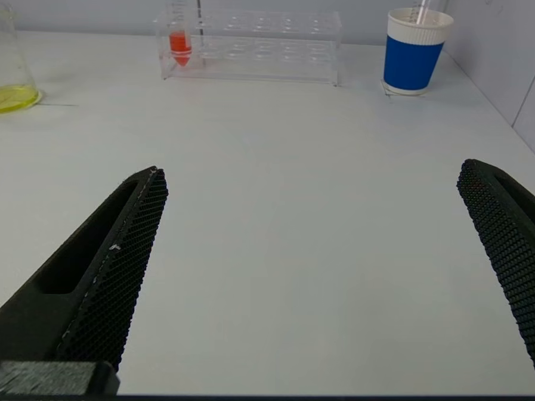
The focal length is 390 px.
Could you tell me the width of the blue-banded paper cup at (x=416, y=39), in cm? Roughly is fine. 6 centimetres.
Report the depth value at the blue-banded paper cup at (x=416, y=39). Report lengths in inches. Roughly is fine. 18 inches.
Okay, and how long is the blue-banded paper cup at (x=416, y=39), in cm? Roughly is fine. 9 centimetres.
